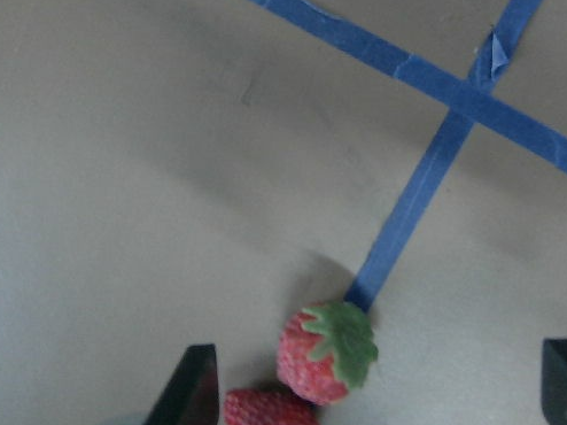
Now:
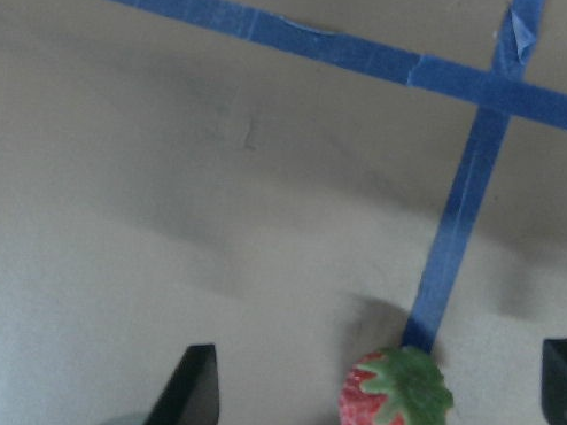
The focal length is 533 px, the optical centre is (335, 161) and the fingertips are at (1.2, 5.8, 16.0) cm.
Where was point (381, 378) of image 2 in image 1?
[321, 321]
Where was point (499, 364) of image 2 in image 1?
[423, 335]
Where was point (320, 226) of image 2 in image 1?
[294, 185]
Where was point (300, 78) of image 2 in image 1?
[302, 51]
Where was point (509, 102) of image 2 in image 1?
[475, 111]
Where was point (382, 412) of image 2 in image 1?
[317, 349]
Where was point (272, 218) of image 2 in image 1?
[252, 170]
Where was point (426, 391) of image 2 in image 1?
[357, 341]
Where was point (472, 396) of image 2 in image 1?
[394, 359]
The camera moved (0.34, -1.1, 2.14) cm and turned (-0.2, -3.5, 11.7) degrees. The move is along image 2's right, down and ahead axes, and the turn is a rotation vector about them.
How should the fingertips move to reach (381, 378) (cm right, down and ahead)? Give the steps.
In image 1: (321, 321)
Lens distortion: small
With the camera's turn undone = (321, 321) rotated by (0.2, 3.5, -11.7) degrees = (386, 316)
Parallax in y = 316 − 378 = -62 px
Pixels from centre = 316 − 161 = 155 px
Depth = (focal length × move down − pixels from centre × move ahead) / parallax = (533 × (-1.1) − 155 × 2.14) / (-62) = (-586.3 − 331.7) / (-62) = -918 / (-62) = 14.8 cm
Right of the camera = (x − centre x) × depth / focal length = (381 − 335) × 14.8 / 533 = 1.3 cm
Down from the camera = (y − centre y) × depth / focal length = (378 − 161) × 14.8 / 533 = 6.0 cm
From the fingertips = (right, down, depth) − fingertips = (1.3, 6.0, 14.8) − (1.2, 5.8, 16.0) = (0.1, 0.2, -1.2) cm
Between the fingers? yes
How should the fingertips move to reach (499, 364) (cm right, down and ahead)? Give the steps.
In image 1: (423, 335)
Lens distortion: small
With the camera's turn undone = (423, 335) rotated by (0.2, 3.5, -11.7) degrees = (490, 310)
Parallax in y = 310 − 364 = -54 px
Pixels from centre = 310 − 161 = 149 px
Depth = (focal length × move down − pixels from centre × move ahead) / parallax = (533 × (-1.1) − 149 × 2.14) / (-54) = (-586.3 − 318.86) / (-54) = -905.16 / (-54) = 16.8 cm
Right of the camera = (x − centre x) × depth / focal length = (499 − 335) × 16.8 / 533 = 5.2 cm
Down from the camera = (y − centre y) × depth / focal length = (364 − 161) × 16.8 / 533 = 6.4 cm
From the fingertips = (right, down, depth) − fingertips = (5.2, 6.4, 16.8) − (1.2, 5.8, 16.0) = (4.0, 0.6, 0.8) cm
Between the fingers? maybe
